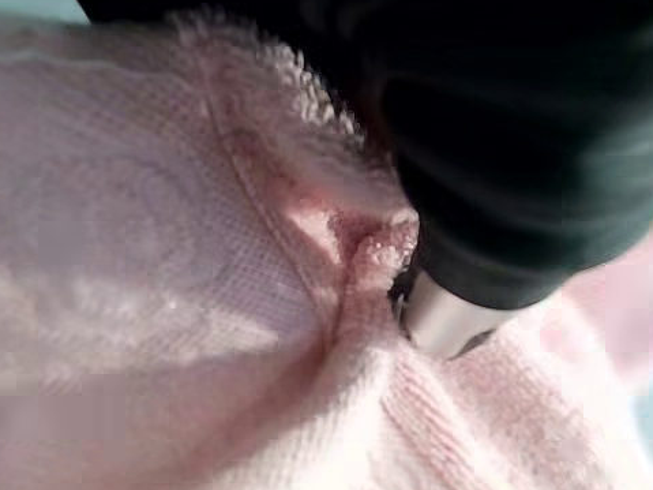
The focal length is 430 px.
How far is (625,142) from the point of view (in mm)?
49

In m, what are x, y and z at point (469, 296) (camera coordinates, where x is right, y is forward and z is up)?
(0.027, 0.081, -0.010)

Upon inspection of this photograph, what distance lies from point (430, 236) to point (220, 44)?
2.64 inches

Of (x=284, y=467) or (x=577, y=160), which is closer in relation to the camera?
(x=577, y=160)

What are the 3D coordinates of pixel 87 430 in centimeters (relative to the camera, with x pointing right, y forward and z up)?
(-7.1, 12.2, -5.5)

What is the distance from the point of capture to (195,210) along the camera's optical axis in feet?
0.41

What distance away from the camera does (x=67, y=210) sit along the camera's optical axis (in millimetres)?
129

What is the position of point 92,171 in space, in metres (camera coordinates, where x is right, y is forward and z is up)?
(-0.072, 0.129, 0.022)

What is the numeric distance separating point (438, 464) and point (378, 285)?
0.177 ft

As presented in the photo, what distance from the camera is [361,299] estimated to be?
0.401 ft

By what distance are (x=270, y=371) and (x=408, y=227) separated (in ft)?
0.20

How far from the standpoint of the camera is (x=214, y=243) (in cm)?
12.6

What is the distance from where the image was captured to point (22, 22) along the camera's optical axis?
0.13 metres

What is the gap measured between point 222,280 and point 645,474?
13.5cm

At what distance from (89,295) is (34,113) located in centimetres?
5.7

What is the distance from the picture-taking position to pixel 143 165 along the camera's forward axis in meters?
0.13

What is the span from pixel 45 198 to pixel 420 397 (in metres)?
0.13

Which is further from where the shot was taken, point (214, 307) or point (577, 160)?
point (214, 307)

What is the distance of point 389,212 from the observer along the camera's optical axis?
0.377 ft

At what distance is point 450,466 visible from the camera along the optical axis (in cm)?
11.9

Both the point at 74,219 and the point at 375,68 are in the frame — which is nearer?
the point at 375,68
